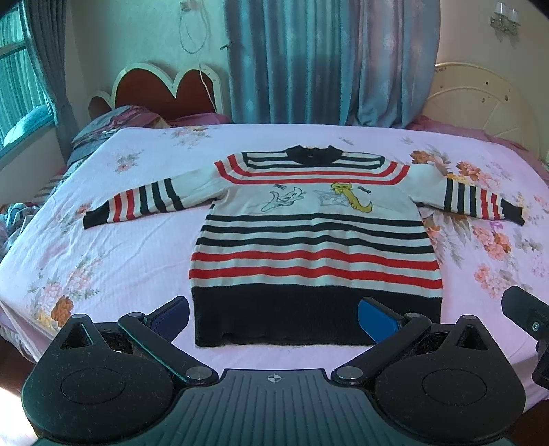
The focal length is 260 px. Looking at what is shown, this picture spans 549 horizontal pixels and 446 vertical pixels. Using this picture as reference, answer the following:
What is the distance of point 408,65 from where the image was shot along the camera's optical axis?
1267 millimetres

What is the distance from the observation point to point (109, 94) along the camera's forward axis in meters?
1.638

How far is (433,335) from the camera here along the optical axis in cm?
7.8

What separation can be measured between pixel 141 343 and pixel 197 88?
2.006 m

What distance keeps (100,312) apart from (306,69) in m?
1.788

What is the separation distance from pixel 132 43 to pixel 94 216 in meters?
1.879

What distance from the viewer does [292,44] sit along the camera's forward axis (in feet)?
4.459

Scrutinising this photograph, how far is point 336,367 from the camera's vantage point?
0.905 feet

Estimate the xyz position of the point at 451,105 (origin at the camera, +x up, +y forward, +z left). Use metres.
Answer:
(1.028, 1.448, -1.388)

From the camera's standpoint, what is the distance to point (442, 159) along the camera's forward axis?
64.0 centimetres

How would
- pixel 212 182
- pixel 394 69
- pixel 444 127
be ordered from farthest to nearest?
pixel 444 127
pixel 394 69
pixel 212 182

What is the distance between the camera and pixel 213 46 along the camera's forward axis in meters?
1.427

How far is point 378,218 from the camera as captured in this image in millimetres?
462

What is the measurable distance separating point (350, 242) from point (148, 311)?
1.106 feet

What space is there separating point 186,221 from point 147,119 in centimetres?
143.5

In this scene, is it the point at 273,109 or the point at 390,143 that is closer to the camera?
the point at 390,143

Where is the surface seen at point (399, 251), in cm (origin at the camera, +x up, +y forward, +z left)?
(-2.5, 39.6, -21.2)

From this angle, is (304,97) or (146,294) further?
(304,97)

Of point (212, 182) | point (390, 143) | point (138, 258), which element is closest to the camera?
point (138, 258)

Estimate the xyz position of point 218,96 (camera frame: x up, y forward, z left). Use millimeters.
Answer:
(1046, 1677, 412)

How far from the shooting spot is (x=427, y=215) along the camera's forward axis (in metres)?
0.467

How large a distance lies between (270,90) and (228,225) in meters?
1.515
